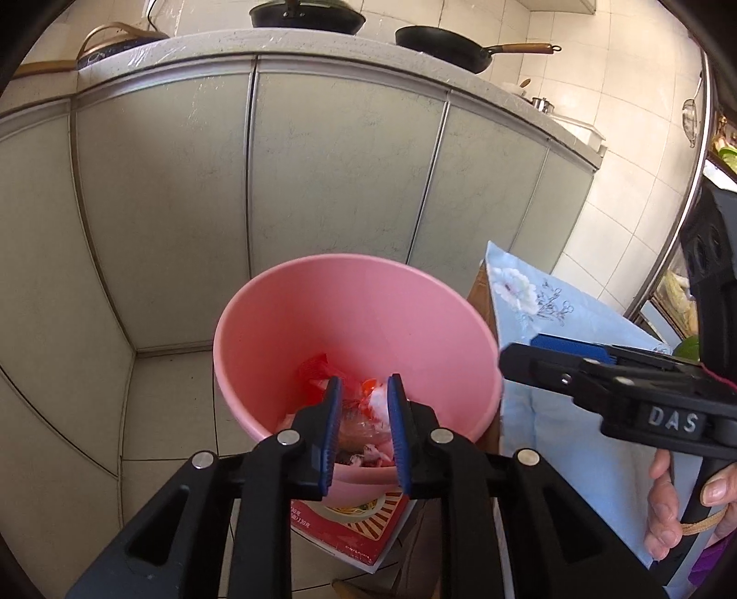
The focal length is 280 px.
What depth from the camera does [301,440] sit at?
77mm

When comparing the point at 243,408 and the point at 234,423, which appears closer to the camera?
the point at 243,408

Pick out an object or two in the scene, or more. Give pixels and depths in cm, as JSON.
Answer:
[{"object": "pink bin", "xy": [323, 295], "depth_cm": 29.8}]

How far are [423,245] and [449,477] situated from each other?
27.54 inches

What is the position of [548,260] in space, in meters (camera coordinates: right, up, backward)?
(0.745, 0.214, -0.976)

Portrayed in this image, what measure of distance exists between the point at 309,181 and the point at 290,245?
0.488 ft

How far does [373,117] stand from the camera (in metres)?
0.454

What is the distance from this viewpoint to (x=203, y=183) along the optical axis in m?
0.427

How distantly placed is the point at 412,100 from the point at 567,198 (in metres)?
0.714

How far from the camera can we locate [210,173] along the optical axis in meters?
0.419

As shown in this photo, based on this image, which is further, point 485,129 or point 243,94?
point 485,129

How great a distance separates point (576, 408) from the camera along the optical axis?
0.636ft

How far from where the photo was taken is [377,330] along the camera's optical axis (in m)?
0.330

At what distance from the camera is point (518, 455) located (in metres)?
0.067

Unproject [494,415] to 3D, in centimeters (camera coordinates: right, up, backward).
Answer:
(8.4, -6.8, -16.6)

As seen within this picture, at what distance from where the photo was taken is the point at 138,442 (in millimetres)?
458

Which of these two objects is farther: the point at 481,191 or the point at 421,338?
the point at 481,191

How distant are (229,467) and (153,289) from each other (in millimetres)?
639
